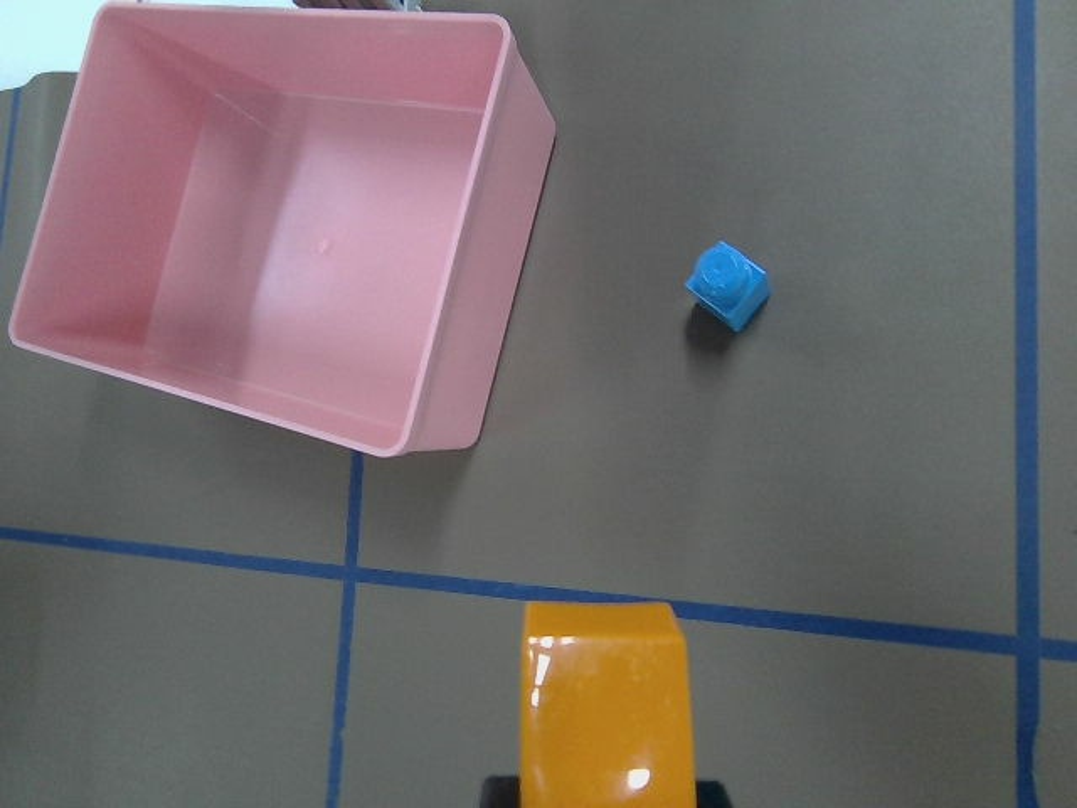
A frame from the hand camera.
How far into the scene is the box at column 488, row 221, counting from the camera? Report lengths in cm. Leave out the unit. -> 43.5
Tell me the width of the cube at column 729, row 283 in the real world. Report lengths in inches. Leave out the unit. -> 1.4
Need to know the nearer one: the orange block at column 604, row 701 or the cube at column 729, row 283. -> orange block
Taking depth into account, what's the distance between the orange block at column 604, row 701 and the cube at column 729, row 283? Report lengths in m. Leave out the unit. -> 0.294
